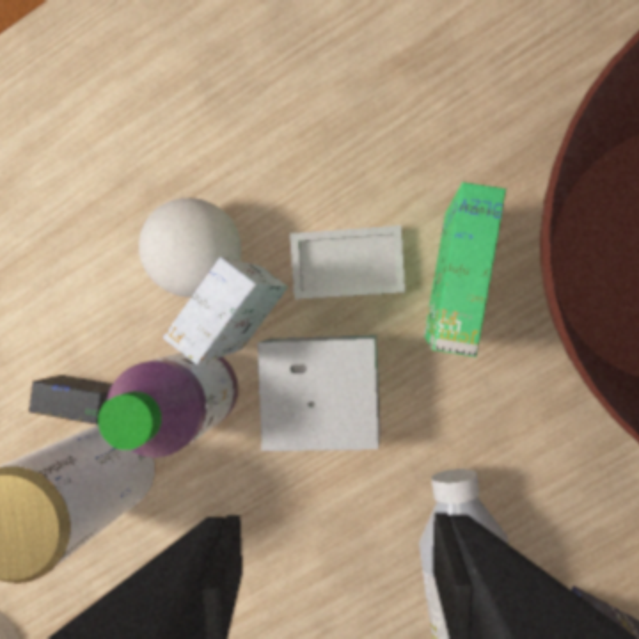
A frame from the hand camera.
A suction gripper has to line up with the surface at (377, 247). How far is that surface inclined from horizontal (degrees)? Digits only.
0
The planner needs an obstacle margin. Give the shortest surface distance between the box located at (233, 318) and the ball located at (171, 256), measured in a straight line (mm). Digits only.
5
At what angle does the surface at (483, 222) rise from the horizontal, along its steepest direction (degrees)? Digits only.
0
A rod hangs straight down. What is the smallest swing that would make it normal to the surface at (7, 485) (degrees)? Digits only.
1
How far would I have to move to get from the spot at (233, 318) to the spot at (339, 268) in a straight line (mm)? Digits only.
107
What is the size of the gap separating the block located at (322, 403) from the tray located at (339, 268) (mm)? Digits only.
28
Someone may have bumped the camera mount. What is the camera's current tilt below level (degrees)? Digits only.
82
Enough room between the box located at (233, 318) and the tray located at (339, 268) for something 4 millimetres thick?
yep
